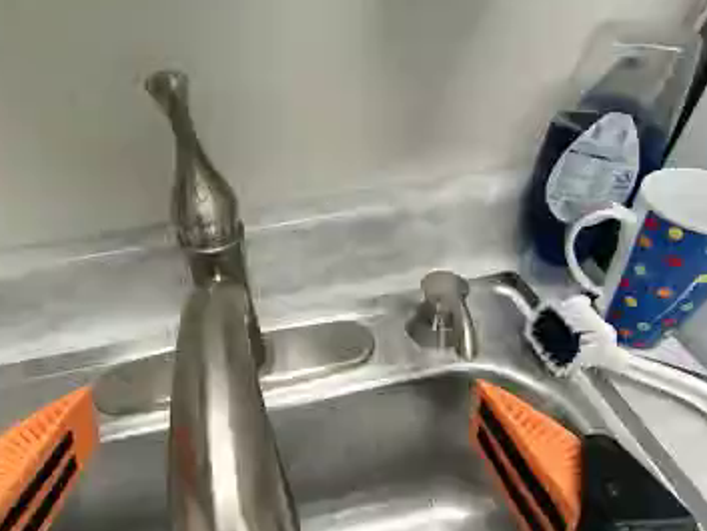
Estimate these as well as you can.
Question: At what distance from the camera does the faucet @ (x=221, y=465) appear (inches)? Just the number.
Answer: 6.6

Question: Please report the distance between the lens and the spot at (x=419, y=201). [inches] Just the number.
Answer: 19.2

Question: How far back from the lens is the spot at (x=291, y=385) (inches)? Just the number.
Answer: 16.6

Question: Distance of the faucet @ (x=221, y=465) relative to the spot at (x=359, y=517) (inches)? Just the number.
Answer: 16.0

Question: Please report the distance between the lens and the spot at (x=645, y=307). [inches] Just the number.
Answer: 17.4

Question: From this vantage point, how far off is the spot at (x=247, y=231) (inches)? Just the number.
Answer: 17.4

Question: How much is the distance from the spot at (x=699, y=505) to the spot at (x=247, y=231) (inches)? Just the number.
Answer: 16.2

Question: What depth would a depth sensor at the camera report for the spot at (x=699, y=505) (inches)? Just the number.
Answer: 14.7

